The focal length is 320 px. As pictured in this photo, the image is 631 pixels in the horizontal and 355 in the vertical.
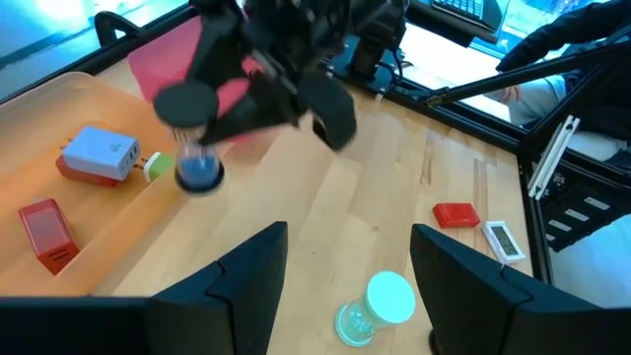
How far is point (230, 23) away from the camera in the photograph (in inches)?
9.81

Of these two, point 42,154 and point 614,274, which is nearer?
point 42,154

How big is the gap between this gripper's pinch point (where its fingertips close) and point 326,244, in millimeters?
296

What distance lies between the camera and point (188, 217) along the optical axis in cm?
37.4

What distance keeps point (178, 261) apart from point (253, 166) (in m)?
0.16

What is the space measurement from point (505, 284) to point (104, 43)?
2.275 ft

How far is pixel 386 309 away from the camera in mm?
263

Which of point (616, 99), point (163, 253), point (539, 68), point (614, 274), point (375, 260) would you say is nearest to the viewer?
point (163, 253)

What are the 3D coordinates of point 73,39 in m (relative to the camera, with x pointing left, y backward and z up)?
(1.379, -1.777, 0.792)

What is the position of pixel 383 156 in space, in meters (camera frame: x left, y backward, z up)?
(-0.107, -0.530, 0.041)

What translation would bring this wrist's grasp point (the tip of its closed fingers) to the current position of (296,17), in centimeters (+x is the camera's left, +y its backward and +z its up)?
(2.6, -11.3, 13.4)

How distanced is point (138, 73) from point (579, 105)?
690 mm

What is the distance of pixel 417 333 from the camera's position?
0.36 metres

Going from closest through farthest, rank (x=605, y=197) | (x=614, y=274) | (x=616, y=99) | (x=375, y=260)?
(x=375, y=260) < (x=605, y=197) < (x=616, y=99) < (x=614, y=274)

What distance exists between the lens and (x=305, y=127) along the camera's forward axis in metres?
0.53

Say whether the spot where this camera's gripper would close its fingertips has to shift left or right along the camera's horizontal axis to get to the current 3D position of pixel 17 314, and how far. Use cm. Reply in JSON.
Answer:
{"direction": "left", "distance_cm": 4.4}

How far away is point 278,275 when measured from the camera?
0.303ft

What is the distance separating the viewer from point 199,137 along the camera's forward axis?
242 mm

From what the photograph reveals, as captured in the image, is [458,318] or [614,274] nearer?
[458,318]

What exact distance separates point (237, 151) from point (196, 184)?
0.17 m

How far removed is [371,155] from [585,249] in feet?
6.51

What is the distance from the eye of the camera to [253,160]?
454 millimetres

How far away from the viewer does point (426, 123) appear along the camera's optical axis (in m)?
0.62

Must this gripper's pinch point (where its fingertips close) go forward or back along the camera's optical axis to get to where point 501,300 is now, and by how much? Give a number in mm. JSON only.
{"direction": "back", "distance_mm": 49}

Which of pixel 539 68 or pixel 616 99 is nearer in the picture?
pixel 539 68

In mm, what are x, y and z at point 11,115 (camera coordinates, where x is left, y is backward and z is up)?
(321, -331, 68)
